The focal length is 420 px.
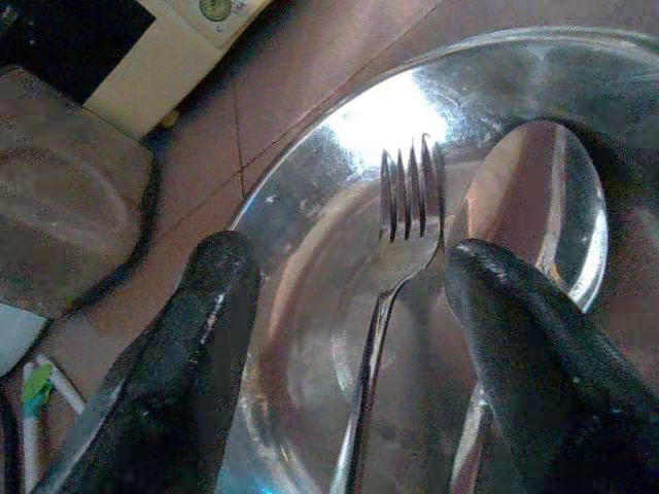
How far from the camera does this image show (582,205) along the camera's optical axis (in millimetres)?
105

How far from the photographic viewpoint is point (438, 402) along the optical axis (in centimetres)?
11.3

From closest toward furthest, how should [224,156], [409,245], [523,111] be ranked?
[523,111] → [409,245] → [224,156]

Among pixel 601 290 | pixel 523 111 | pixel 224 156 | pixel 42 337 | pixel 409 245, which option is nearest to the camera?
pixel 601 290

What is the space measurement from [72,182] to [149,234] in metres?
0.057

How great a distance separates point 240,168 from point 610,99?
18.8cm

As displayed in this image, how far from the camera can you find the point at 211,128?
0.936 ft

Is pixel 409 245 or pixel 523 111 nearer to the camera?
pixel 523 111

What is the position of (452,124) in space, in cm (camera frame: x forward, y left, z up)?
(14.3, -4.2, 4.3)

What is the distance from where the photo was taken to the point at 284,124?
0.766 feet

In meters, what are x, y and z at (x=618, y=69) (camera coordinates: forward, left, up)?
(0.095, -0.067, 0.042)

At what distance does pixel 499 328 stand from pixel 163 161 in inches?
11.63

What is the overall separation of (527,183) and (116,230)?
0.773 feet

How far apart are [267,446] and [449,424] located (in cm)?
6.8

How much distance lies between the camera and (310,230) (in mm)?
166

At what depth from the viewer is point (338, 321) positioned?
0.151m

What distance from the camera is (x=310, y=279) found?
16.2cm

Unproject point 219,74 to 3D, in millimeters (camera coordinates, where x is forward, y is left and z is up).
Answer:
(310, 85, 132)

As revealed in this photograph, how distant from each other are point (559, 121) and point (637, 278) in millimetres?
48

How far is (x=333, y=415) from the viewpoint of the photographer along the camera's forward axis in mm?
136

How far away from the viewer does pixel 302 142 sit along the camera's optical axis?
16.2 cm

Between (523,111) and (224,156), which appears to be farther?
(224,156)

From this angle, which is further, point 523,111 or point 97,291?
point 97,291
